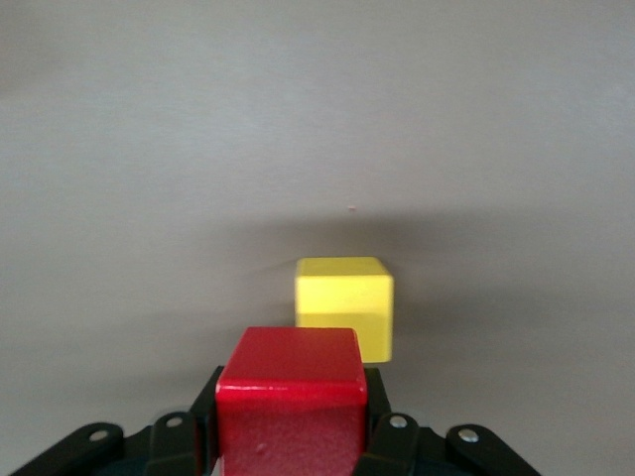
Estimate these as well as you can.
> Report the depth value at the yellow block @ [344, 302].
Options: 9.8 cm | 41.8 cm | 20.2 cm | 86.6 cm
20.2 cm
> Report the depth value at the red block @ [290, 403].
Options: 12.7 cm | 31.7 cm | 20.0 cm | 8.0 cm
12.7 cm
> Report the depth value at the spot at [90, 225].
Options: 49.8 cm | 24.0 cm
24.0 cm
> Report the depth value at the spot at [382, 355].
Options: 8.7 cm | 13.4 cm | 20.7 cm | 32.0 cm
20.7 cm
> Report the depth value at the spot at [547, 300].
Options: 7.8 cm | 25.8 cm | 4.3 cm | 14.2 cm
25.8 cm
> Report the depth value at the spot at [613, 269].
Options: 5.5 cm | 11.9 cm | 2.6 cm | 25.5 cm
25.5 cm
